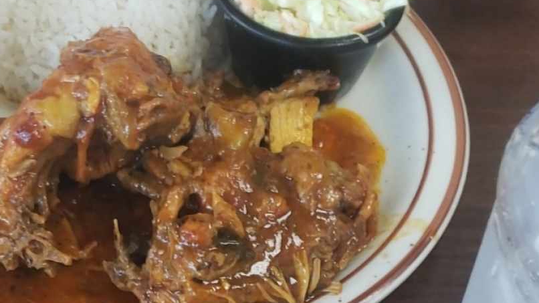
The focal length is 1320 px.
the shredded chicken meat at (180, 172) ↔ the black ramekin at (286, 49) distance (inches): 3.6
